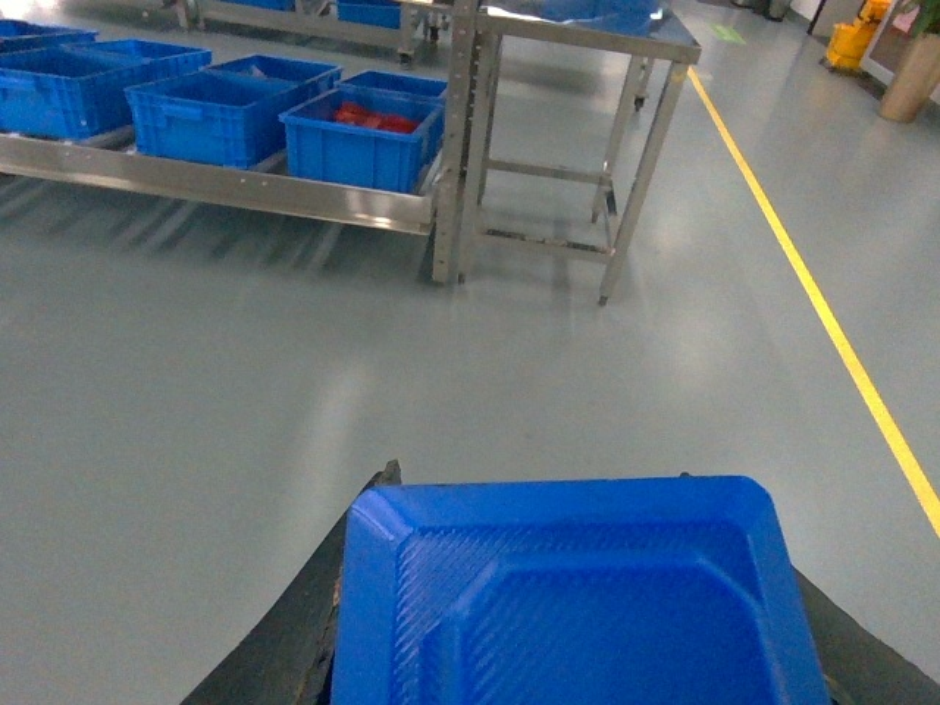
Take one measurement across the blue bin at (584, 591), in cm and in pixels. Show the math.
Physical size ≈ 4.9 cm
Opposite edges: (342, 591), (798, 591)
Size in pixels = 798 − 342 = 456 px
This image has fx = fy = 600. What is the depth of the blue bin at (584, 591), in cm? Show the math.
Distance = focal length × physical size ÷ size in pixels = 600 × 4.9 ÷ 456 = 6.4 cm
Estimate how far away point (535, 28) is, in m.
1.411
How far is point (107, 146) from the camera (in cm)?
161.1
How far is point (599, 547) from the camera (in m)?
0.063
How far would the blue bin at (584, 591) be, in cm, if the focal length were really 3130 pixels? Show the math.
Distance = focal length × physical size ÷ size in pixels = 3130 × 4.9 ÷ 456 = 33.6 cm
